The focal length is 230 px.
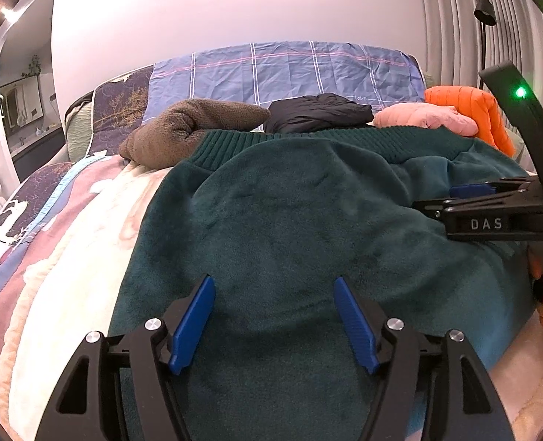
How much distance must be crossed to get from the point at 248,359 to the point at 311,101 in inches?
24.83

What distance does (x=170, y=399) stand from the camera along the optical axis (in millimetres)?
42

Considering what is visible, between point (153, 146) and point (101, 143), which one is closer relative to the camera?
point (153, 146)

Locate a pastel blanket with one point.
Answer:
(76, 259)

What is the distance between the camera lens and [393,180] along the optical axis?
0.154 meters

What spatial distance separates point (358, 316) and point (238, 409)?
6.8 centimetres

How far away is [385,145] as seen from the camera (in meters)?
0.199

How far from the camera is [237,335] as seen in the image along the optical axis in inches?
3.87

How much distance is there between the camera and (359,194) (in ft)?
0.482

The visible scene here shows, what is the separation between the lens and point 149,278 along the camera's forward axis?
0.114m

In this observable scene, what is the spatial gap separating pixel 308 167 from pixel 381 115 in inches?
22.93

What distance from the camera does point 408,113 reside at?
1.417ft

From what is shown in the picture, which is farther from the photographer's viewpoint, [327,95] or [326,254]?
[327,95]

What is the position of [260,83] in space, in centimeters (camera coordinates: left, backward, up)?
(5.6, -93.8, 65.6)

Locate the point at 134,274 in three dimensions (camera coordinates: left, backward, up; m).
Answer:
(0.081, -0.113, -0.032)

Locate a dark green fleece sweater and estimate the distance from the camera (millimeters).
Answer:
[297,211], 146 millimeters

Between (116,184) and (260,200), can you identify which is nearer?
(260,200)

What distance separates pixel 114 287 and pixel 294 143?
0.205 metres

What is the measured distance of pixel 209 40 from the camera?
0.933 metres
